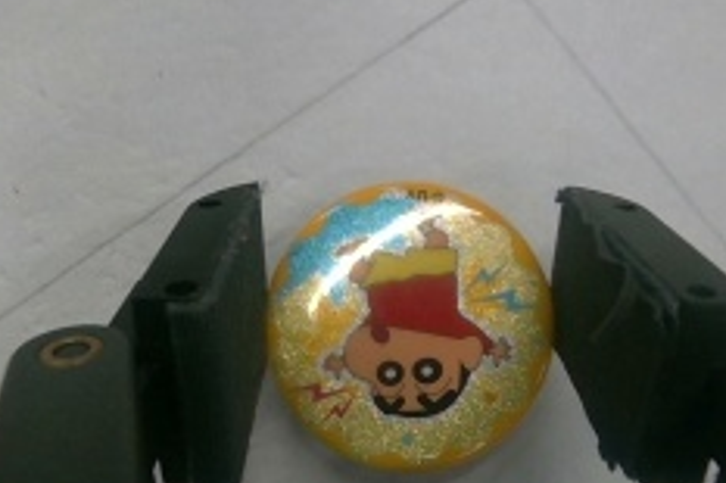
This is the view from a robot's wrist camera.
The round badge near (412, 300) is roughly 40 millimetres across.
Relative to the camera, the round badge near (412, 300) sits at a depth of 93 millimetres.
